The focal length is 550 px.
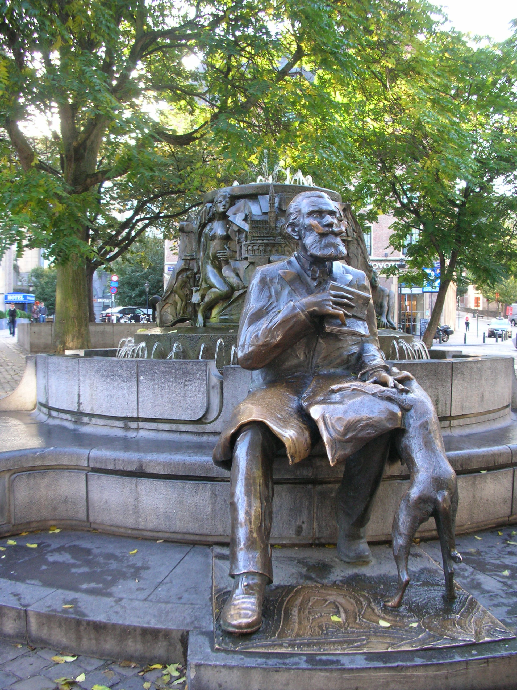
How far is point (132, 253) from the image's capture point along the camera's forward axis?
943 inches

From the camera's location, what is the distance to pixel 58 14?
9.23m

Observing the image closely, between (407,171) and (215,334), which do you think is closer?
(215,334)

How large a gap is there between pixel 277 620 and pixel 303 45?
1149cm

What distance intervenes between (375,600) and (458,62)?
14593 millimetres

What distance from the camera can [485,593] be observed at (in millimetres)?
3008

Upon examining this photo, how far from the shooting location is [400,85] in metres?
13.5

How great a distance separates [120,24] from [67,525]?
42.6 feet

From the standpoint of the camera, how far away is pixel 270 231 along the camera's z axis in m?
6.63

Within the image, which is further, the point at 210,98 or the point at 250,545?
the point at 210,98

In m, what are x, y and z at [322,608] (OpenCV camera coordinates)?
(0.31, 1.28, 2.69)

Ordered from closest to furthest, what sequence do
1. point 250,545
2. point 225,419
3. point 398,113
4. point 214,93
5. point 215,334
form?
1. point 250,545
2. point 225,419
3. point 215,334
4. point 214,93
5. point 398,113

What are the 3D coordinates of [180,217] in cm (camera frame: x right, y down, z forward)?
(-305, -501, 2181)

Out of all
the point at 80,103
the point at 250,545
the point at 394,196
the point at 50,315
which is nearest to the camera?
the point at 250,545

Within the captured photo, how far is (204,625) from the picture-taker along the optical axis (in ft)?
8.64

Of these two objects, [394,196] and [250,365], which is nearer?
[250,365]

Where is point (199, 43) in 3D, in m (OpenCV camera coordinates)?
(-1.21, -6.10, 11.24)

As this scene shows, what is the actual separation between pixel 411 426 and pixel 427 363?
183 cm

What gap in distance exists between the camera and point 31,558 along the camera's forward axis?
3.47 m

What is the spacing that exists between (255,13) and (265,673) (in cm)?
1191

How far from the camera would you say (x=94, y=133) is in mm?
12945

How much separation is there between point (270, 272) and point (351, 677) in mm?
2155

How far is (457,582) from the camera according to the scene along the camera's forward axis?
3096mm
